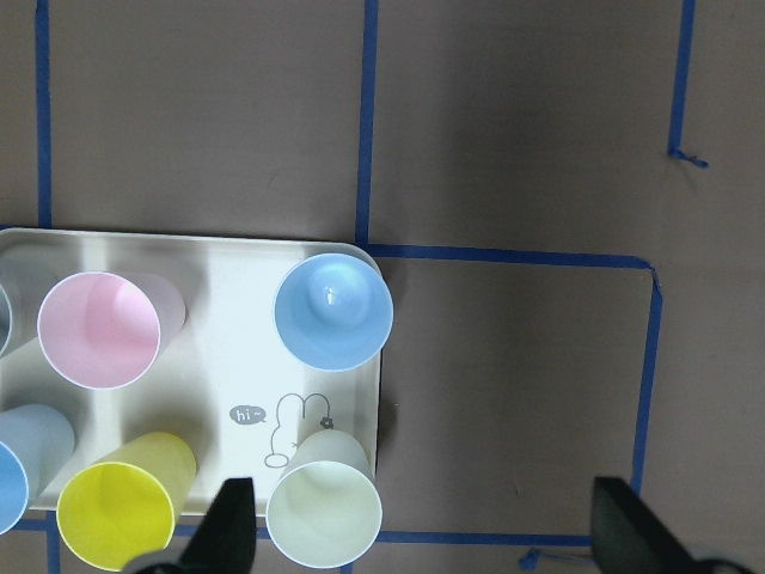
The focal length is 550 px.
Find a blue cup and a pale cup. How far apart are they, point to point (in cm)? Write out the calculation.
Blue cup: at (332, 313), depth ≈ 43.7 cm
Pale cup: at (323, 514), depth ≈ 42.9 cm
Offset across the image ≈ 15.5 cm
Depth offset = 43.7 - 42.9 = 0.8 cm
Straight-line distance = √(offset across the image² + depth offset²) = √(15.5² + 0.8²) = 15.5 cm
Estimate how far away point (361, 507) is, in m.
0.411
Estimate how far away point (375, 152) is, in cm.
42.5
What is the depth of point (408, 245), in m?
0.436
